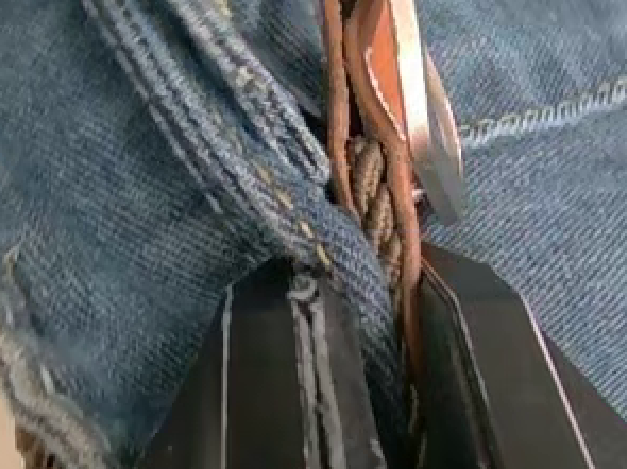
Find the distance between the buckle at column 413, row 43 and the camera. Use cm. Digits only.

9.3

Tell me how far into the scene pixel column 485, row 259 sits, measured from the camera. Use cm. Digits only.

10.4

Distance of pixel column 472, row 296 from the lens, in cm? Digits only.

7.5

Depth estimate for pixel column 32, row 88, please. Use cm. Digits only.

10.1

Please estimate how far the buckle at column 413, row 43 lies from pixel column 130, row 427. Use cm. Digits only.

5.2

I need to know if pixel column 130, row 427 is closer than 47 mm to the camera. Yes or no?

no

